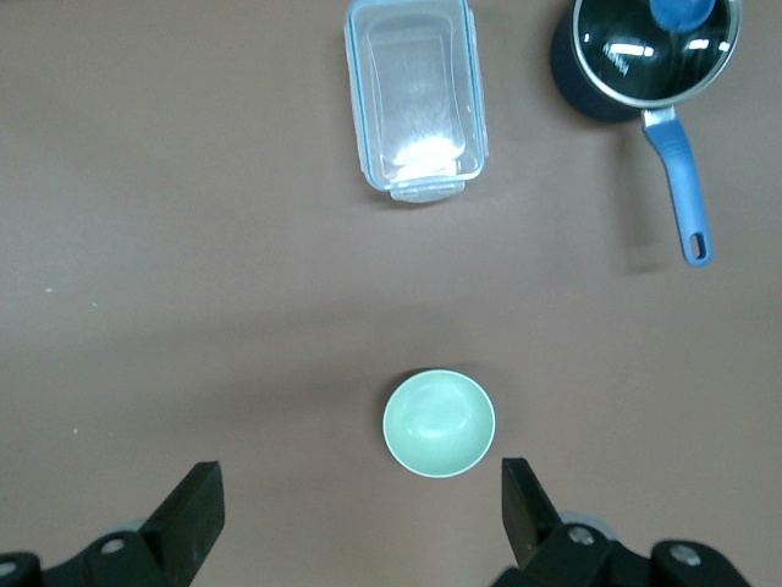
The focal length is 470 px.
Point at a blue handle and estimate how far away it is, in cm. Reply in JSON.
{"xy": [664, 129], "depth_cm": 50.1}
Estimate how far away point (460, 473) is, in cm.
61.9
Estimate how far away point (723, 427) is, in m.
0.61
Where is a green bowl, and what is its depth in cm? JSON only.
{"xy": [438, 418], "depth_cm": 60.6}
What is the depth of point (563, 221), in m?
0.58
